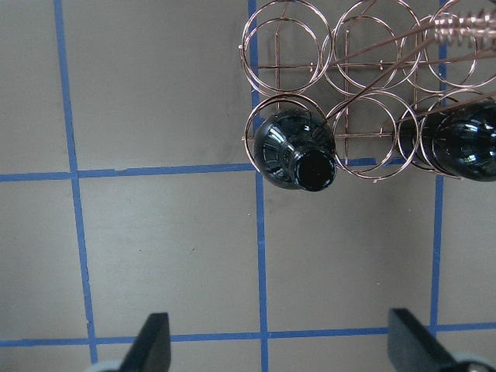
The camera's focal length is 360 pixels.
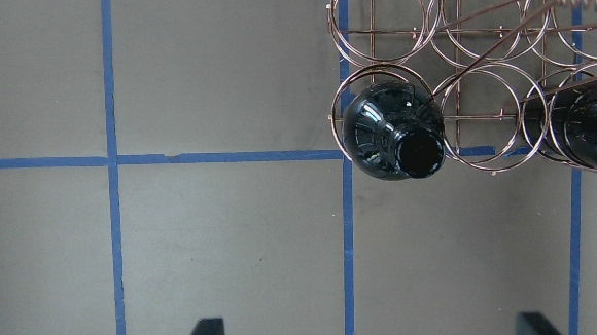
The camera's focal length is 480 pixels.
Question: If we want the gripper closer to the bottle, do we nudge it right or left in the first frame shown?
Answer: right

